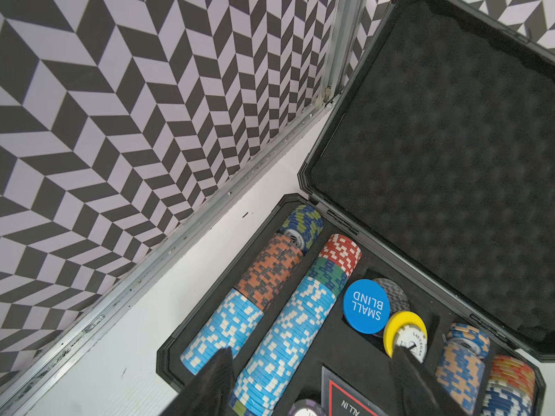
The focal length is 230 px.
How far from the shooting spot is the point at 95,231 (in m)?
0.259

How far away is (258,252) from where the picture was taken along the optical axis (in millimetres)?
281

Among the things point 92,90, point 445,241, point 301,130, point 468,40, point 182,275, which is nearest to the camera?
point 92,90

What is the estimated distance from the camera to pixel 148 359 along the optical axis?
0.957 feet

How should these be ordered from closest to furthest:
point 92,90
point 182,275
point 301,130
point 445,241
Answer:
point 92,90
point 445,241
point 182,275
point 301,130

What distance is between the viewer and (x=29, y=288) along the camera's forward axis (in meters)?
0.238

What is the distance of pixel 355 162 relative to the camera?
0.289 m

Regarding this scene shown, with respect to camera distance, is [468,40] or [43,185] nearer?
[43,185]

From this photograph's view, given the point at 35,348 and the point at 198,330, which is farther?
the point at 35,348

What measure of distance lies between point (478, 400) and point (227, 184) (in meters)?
0.395

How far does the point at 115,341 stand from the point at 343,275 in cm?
29.4

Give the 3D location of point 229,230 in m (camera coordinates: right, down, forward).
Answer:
(-0.069, 0.031, 0.347)

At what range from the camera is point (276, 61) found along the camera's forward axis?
32.3 cm

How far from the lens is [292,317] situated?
0.767 feet

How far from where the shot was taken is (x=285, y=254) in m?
0.260

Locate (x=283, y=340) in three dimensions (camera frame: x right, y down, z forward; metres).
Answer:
(0.007, 0.121, 0.224)

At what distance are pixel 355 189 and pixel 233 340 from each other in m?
0.214

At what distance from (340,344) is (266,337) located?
0.263 feet

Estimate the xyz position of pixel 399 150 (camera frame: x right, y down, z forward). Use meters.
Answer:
(0.144, -0.062, 0.267)

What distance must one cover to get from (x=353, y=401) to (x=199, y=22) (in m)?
0.364

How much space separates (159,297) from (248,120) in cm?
26.4

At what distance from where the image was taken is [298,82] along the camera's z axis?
0.392 m

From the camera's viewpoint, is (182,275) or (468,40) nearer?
(468,40)
